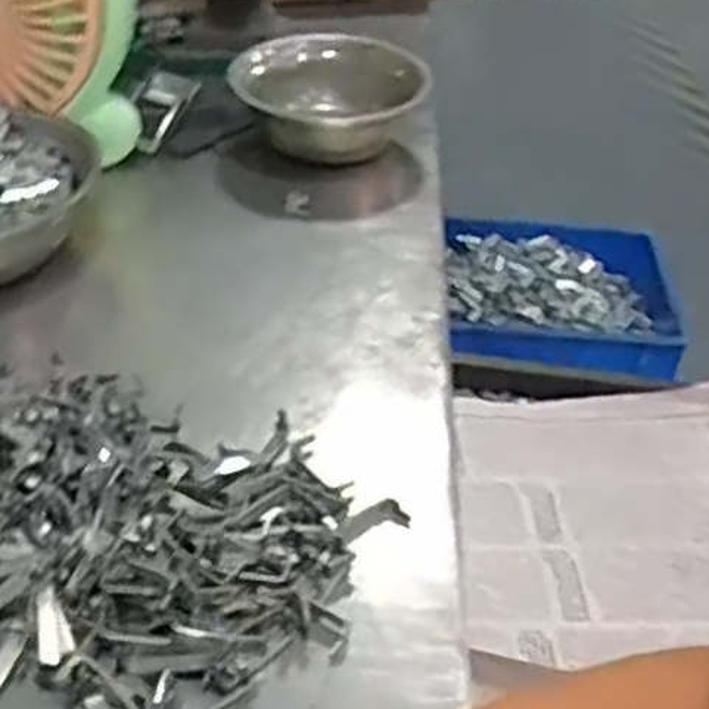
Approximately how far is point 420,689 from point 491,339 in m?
1.255

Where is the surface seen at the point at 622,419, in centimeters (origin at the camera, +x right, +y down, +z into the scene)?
(21.2, 5.2, 86.4)

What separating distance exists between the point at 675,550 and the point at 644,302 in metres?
1.076

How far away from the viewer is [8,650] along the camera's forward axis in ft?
1.395

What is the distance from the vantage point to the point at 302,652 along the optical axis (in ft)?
1.436

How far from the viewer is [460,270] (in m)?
1.715

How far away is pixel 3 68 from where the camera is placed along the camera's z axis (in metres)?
0.725

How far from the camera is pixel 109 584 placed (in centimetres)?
43.5

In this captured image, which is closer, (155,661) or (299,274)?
(155,661)

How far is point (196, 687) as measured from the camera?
0.418 meters

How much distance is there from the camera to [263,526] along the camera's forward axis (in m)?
0.473

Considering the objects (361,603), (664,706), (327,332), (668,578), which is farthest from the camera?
(668,578)

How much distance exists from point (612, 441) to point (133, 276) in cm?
39.8

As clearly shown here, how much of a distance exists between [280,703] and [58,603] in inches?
3.99

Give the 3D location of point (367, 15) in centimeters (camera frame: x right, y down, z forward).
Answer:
(1.2, -34.1, 108.5)

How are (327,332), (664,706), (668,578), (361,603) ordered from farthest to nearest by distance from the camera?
(668,578) > (327,332) > (361,603) > (664,706)

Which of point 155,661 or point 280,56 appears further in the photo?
point 280,56

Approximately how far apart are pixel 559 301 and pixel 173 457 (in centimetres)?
125.0

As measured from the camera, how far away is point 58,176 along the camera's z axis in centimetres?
68.3

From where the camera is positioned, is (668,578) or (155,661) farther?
(668,578)

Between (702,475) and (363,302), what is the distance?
0.337 meters

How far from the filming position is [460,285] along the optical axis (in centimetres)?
168.9

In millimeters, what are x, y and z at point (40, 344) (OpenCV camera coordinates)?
(-199, -7, 660)
